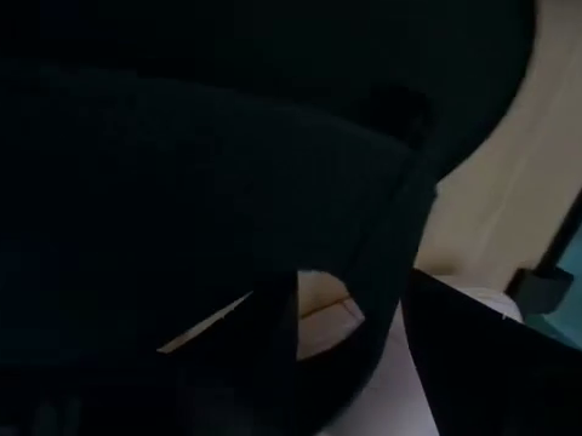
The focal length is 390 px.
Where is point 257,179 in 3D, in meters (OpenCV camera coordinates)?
(-0.009, -0.010, 0.109)

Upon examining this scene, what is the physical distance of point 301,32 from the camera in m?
0.10

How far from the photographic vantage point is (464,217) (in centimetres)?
17.5

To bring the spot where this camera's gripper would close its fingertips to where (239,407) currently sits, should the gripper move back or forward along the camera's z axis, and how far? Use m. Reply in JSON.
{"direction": "back", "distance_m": 0.055}

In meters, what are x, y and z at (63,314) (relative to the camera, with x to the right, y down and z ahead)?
(-0.061, 0.026, 0.109)

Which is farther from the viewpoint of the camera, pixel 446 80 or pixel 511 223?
pixel 511 223

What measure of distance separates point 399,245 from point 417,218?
12 mm

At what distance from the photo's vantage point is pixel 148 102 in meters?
0.09

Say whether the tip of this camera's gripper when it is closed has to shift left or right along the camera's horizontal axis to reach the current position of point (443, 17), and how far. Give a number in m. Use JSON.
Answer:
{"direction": "right", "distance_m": 0.031}

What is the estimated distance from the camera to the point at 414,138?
0.14 metres

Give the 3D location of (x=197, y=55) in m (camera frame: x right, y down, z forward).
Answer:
(-0.023, -0.040, 0.097)

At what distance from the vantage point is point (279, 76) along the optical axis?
108 mm

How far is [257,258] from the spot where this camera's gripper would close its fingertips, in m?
0.03

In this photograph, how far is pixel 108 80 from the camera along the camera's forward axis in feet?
0.28

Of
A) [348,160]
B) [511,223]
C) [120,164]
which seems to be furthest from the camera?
[511,223]

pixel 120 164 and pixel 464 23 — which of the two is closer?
pixel 120 164

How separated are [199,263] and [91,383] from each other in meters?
0.08

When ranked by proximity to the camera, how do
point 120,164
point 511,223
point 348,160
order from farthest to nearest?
point 511,223, point 348,160, point 120,164

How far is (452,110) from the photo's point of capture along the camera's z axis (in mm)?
138

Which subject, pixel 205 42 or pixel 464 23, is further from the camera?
pixel 464 23

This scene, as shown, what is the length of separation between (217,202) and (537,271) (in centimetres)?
20.1

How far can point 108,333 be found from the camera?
0.12 m

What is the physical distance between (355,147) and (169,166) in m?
0.05

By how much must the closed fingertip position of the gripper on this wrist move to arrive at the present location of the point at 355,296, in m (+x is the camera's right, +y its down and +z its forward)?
(0.008, 0.010, 0.041)

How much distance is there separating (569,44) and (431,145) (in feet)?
0.25

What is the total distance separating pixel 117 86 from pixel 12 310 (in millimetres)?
64

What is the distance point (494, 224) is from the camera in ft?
0.61
